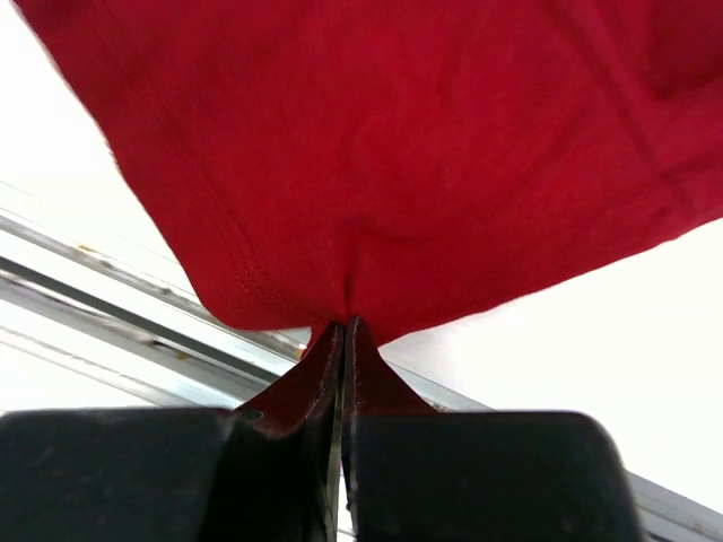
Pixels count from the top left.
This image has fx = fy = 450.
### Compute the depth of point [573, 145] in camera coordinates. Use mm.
155mm.

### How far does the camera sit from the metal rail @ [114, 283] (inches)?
6.2in.

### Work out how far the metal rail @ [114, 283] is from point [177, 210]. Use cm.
3.7cm.

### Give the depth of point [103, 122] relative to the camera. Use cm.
14.2cm.

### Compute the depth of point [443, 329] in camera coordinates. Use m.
0.177m.

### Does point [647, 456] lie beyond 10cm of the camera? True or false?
True.

